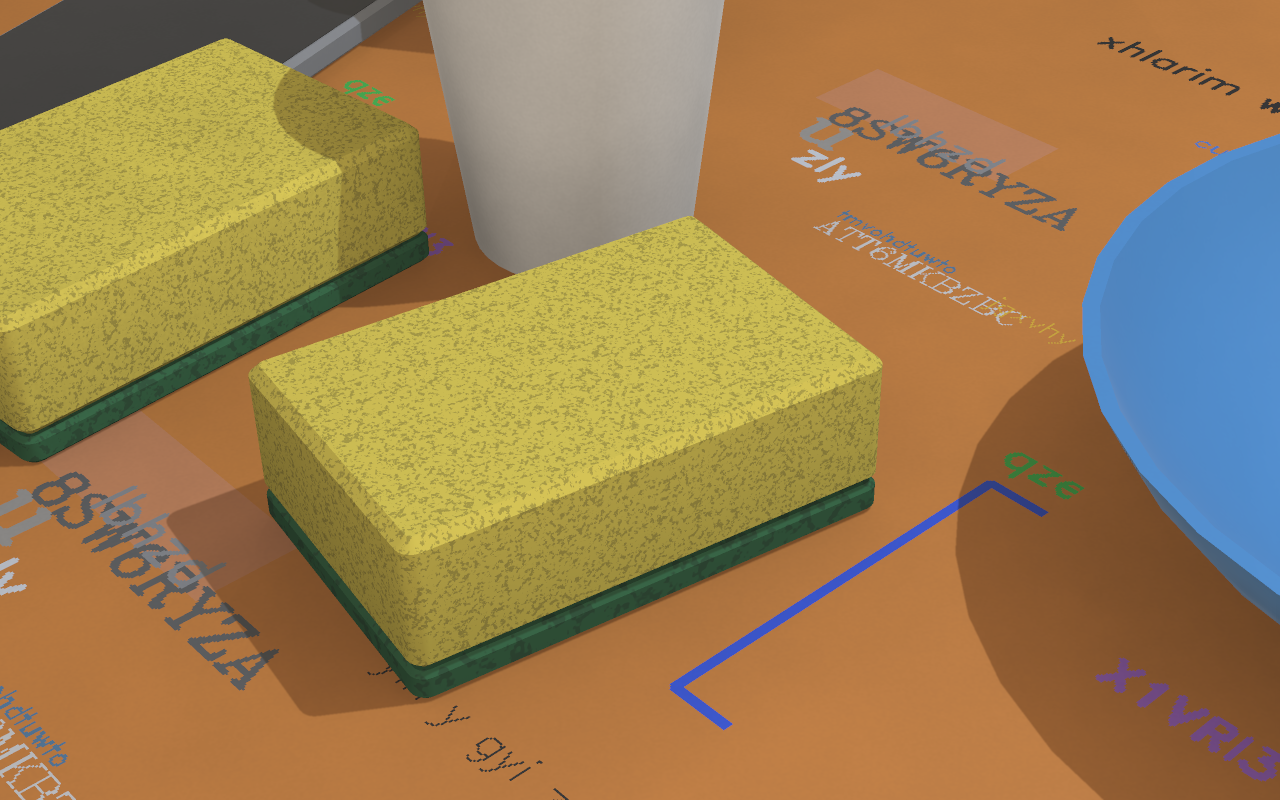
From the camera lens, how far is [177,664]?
34.1 centimetres

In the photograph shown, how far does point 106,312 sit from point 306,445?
0.222ft

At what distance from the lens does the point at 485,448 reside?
0.333m

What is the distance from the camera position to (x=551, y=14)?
389 mm

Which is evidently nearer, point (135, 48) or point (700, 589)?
point (700, 589)

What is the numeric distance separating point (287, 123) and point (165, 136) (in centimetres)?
2.5

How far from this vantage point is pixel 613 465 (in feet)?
1.083

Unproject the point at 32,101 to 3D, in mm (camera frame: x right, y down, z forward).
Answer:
(-144, -71, 489)

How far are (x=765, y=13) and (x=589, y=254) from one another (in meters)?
0.181

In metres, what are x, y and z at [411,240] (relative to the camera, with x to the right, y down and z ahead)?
(-0.049, -0.034, 0.438)

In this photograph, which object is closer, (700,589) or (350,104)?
(700,589)

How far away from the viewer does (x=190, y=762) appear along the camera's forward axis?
0.322 metres

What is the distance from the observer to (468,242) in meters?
0.449

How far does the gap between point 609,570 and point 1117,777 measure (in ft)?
0.286

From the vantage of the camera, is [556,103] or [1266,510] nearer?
[1266,510]

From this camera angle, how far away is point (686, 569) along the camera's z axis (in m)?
0.351

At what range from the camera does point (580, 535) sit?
33.2 centimetres
